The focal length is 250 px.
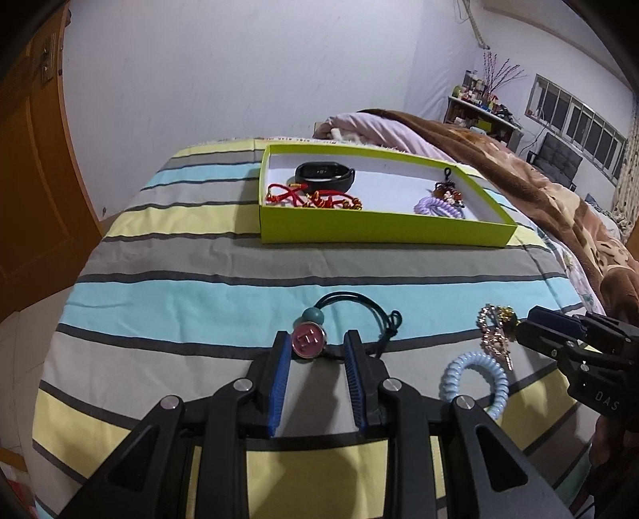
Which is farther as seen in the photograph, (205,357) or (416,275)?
(416,275)

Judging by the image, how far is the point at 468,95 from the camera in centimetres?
154.4

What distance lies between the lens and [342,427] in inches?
4.21

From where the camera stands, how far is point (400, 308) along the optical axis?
0.16 meters

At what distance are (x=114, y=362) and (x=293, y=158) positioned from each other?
0.28 m

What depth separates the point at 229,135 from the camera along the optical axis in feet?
3.37

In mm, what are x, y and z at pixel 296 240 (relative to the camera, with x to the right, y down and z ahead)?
(-15, -26, 191)

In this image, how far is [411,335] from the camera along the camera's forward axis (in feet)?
0.48

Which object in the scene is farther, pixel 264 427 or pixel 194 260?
pixel 194 260

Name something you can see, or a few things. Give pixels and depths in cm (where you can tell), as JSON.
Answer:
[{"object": "black band", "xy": [326, 176]}, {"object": "dark cord bracelet", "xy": [360, 298]}, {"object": "beaded pendant", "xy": [449, 192], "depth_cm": 26.1}, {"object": "green box", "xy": [380, 234], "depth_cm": 19.4}, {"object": "striped bedsheet", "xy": [200, 292], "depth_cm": 15.2}]

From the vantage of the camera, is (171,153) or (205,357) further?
(171,153)

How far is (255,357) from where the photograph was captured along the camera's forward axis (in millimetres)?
129

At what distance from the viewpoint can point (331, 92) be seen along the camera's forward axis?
112.5 cm

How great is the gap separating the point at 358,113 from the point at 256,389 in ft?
2.49

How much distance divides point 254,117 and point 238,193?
1077 mm

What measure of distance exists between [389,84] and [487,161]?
1.22 meters

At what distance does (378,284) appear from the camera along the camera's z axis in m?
0.17

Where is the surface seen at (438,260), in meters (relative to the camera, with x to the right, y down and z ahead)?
(0.108, -0.012, 0.198)
